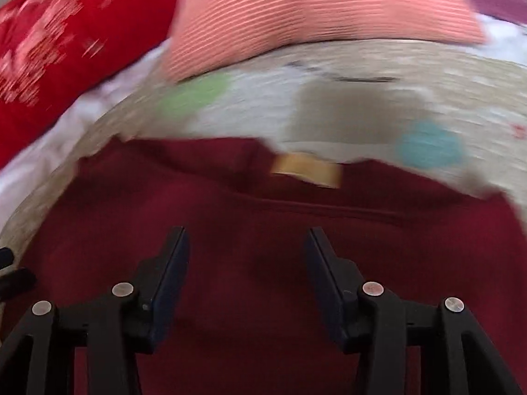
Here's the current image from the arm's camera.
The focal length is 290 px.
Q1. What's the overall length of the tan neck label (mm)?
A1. It's 52 millimeters long.

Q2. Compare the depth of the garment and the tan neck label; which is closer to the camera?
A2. The garment is nearer.

